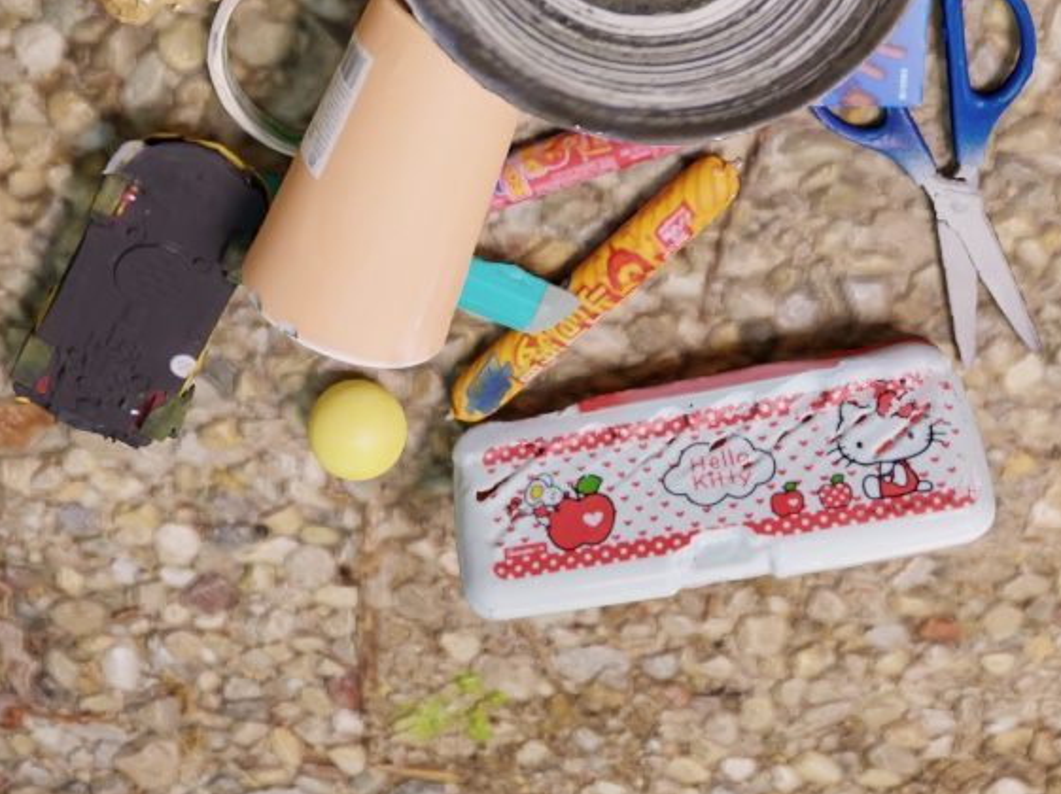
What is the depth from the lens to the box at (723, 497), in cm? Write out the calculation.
Edge pixels: (456, 524), (980, 435)
Real size parallel to the image plane ≈ 20.6 cm
Size in the image = √((980 − 456)² + (524 − 435)²) = 532 px
Focal length ≈ 1740 px
Depth = focal length × real size ÷ size in the image = 1740 × 20.6 ÷ 532 = 67.4 cm
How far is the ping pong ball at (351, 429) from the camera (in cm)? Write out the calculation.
Edge pixels: (357, 377), (357, 481)
Real size parallel to the image plane ≈ 4.2 cm
Size in the image = 481 − 377 = 104 px
Depth = focal length × real size ÷ size in the image = 1740 × 4.2 ÷ 104 = 70.3 cm
